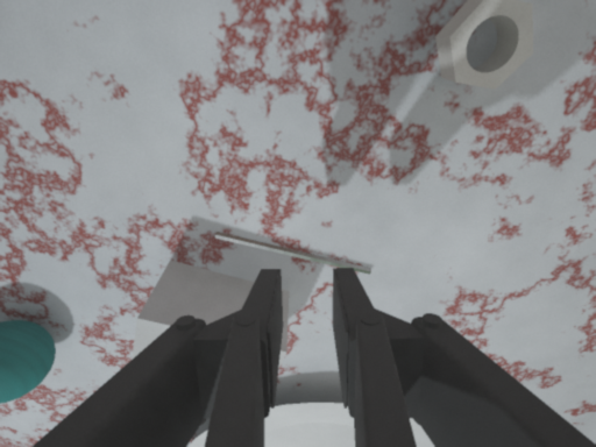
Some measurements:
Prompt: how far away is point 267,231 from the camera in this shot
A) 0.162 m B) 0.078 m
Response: A)

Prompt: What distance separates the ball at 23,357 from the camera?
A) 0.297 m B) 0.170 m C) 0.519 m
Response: B)

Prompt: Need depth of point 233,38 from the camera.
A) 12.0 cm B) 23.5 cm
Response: A)

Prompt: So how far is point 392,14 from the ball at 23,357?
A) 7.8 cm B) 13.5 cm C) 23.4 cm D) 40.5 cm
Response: C)

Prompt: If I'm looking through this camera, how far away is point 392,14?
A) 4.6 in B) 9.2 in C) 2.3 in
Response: A)

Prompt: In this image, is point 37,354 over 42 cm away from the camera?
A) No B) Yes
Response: A)

